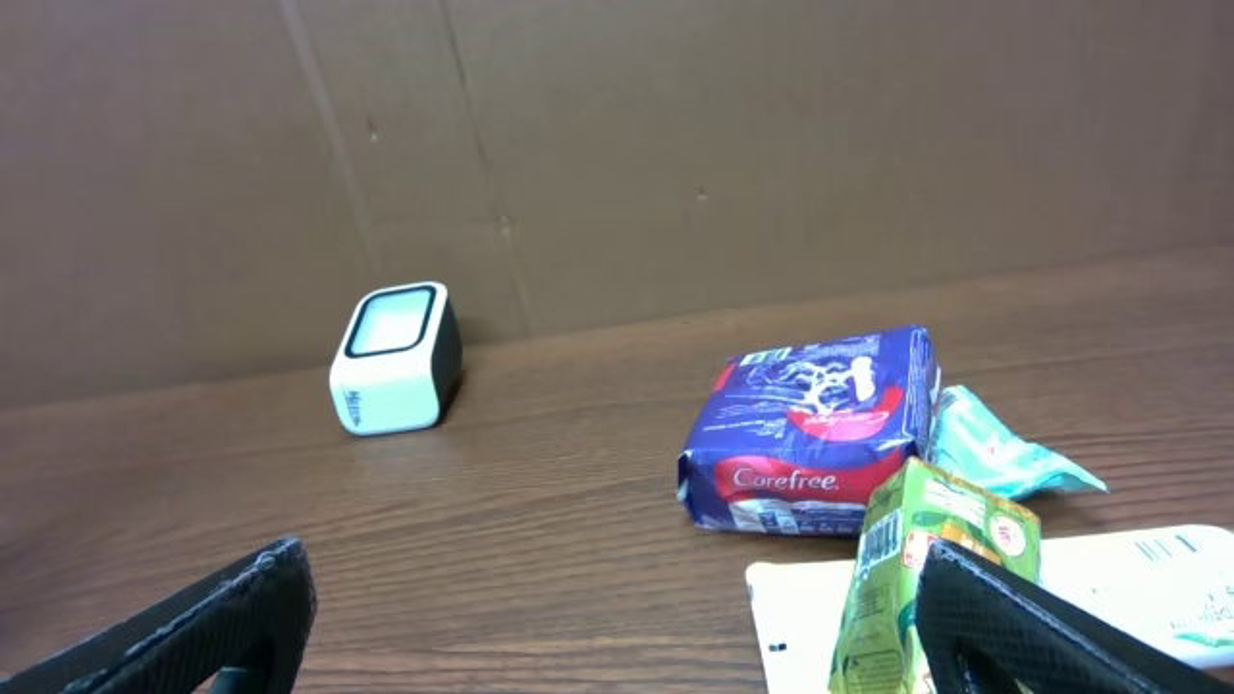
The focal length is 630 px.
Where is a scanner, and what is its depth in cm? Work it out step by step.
Pixel: (396, 357)
Edge pixels: (334, 358), (461, 358)
Size in pixels = 461 - 334 = 127 px
Physical size ~ 10.7 cm
Distance from the camera = focal length * physical size / size in pixels = 630 * 10.7 / 127 = 53.1 cm
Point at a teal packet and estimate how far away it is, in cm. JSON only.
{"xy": [1005, 459], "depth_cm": 32.4}
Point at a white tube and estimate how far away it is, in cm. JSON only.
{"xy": [1157, 577], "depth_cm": 23.3}
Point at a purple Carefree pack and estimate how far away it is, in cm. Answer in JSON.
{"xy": [810, 453], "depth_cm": 30.3}
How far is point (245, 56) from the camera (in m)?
0.56
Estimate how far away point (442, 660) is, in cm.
30.9
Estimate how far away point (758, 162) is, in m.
0.56
